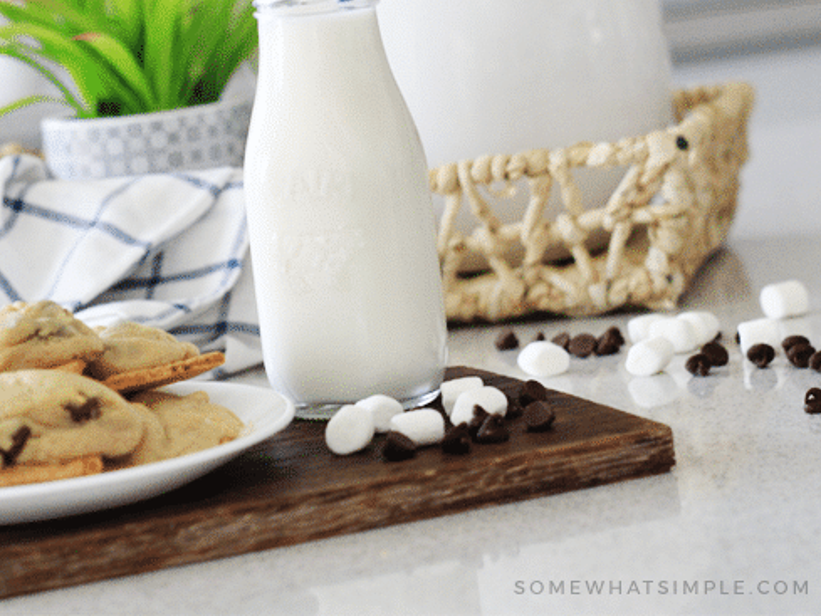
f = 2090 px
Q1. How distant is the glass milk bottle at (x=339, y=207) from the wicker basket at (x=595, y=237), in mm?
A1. Estimated: 247 mm.

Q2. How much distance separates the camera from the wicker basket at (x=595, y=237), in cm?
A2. That's 93.3 cm.

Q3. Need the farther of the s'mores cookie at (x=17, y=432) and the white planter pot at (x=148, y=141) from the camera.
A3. My answer is the white planter pot.

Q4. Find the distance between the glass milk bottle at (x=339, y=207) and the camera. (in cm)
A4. It's about 71.9 cm away.

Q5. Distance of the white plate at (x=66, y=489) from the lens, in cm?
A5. About 62.4 cm.

